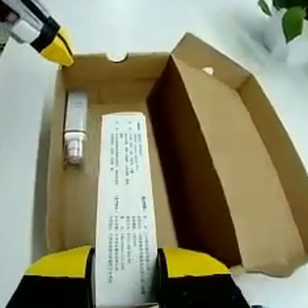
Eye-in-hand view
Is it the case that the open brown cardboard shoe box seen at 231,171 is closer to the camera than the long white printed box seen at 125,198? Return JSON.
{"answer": false}

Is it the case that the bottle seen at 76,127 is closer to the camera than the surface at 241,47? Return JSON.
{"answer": true}

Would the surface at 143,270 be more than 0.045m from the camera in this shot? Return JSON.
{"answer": true}

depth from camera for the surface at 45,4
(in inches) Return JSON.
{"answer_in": 24.4}

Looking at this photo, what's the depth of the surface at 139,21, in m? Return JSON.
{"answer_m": 0.603}

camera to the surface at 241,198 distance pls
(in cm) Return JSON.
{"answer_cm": 26.0}

